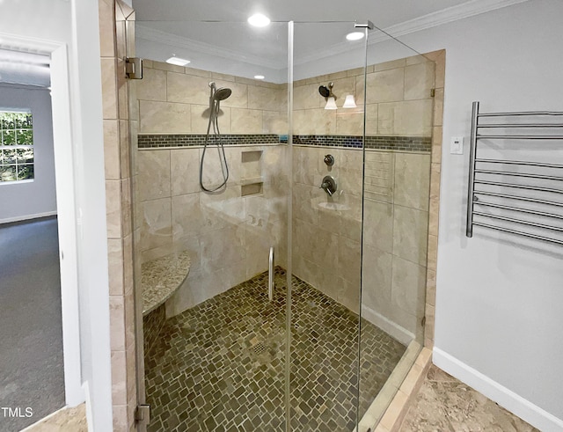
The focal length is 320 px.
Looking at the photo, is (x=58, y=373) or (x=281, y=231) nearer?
(x=281, y=231)

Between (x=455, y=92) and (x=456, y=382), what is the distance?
1.85 m

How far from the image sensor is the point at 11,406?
1859mm

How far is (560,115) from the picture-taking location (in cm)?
152

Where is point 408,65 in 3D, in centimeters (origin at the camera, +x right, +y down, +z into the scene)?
(81, -96, 202)

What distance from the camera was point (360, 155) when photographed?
6.68 feet

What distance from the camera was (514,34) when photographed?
165 centimetres

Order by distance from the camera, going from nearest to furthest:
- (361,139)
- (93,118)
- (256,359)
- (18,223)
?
(93,118) < (256,359) < (361,139) < (18,223)

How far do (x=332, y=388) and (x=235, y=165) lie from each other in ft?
4.47

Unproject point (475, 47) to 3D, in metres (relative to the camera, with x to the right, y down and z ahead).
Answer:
(1.11, -0.96, 1.80)

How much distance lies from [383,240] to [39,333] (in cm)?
285

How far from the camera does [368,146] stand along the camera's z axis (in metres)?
2.02

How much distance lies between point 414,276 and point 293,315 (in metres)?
0.96

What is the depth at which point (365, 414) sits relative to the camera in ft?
5.71

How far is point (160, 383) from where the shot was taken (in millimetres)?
1542

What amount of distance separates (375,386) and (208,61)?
2071 millimetres

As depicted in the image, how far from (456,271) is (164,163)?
6.23ft

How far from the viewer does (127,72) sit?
1299 millimetres

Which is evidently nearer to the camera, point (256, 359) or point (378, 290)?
point (256, 359)

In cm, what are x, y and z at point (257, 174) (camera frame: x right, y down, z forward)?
(-14, -23, 176)

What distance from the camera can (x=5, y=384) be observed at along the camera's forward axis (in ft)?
6.66

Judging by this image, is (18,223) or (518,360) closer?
(518,360)

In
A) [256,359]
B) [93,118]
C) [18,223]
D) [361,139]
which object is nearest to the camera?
[93,118]
